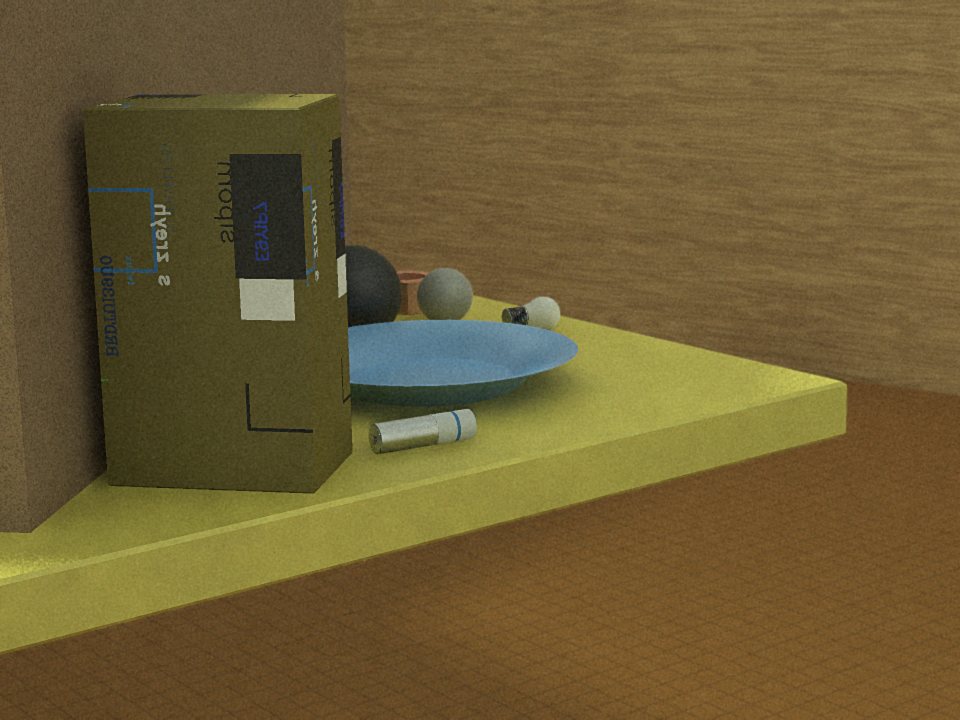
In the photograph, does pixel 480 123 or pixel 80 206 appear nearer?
pixel 80 206

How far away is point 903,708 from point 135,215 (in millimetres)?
2162

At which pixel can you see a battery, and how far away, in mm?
[422,431], 880 mm

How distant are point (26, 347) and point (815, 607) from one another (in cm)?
253.4

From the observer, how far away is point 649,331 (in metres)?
4.99

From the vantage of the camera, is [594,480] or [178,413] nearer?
[178,413]

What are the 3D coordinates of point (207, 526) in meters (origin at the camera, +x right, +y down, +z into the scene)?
(-0.111, 0.068, 0.778)

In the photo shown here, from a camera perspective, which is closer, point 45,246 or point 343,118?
point 45,246

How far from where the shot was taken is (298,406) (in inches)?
31.92

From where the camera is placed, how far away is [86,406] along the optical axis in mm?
835

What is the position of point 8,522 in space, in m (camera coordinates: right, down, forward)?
(-0.192, 0.066, 0.775)

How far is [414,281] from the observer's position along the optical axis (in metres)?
1.18

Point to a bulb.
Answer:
[534, 314]

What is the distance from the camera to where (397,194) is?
5410 mm

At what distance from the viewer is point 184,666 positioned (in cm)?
296.1

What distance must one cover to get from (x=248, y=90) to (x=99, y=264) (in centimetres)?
29.1

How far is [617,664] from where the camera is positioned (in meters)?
2.93

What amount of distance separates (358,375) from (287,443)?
0.20 metres

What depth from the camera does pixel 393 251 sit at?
5460 millimetres
